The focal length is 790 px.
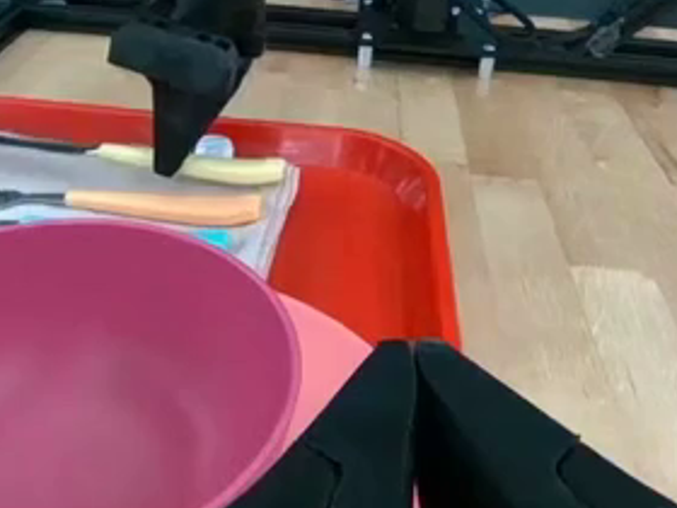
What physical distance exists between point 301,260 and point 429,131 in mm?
205

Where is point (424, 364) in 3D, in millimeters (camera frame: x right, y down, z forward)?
(10, 13, 97)

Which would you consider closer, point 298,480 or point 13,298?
point 298,480

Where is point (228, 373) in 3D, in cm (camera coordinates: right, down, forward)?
(-4.0, 4.3, 28.0)

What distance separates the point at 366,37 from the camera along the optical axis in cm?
68.9

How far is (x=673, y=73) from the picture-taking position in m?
0.707

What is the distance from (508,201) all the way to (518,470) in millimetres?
457

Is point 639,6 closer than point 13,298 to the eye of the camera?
No

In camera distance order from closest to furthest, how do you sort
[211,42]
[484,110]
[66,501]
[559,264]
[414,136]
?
1. [66,501]
2. [211,42]
3. [559,264]
4. [414,136]
5. [484,110]

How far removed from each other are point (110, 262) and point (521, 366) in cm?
20.0

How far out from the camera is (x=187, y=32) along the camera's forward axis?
0.375 metres

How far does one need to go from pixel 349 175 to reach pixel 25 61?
0.314 meters

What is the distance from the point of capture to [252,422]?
26.3 cm

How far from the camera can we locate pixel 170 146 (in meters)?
0.453

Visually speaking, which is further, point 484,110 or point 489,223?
point 484,110

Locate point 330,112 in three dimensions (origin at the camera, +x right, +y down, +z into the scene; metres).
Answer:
(-0.007, -0.110, 0.608)

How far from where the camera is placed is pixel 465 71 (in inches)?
27.77

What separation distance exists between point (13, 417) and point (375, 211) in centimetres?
26.3

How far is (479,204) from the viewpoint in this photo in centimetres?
50.6

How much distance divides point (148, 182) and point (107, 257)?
18.9 centimetres

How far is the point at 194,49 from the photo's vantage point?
14.33 inches

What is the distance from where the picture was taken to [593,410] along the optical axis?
1.182 feet

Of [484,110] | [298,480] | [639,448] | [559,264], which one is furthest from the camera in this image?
[484,110]
